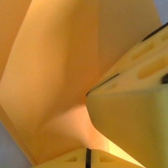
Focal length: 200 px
Q1. I need to know: is the creased paper at [60, 65] over 40 millimeters from the camera? Answer in JSON.
A1. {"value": true}

Q2. Tell me if point [100, 46] is beyond 63 millimeters from the camera. Answer in JSON.
A2. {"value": true}

Q3. Compute the depth of point [79, 122] in camera coordinates. (Unit: mm) Answer in JSON.
A3. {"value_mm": 92}

Q4. How far does point [91, 112] lie from the point of view of this shot (mm)? Answer in JSON.
A4. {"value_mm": 78}

